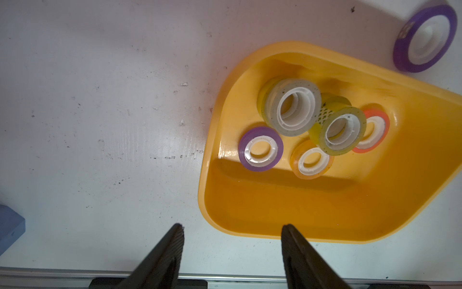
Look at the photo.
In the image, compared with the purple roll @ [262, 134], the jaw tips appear lower.
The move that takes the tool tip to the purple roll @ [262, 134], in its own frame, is 3.5 centimetres right, 1.5 centimetres up and 10.3 centimetres forward.
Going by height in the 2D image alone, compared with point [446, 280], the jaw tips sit higher.
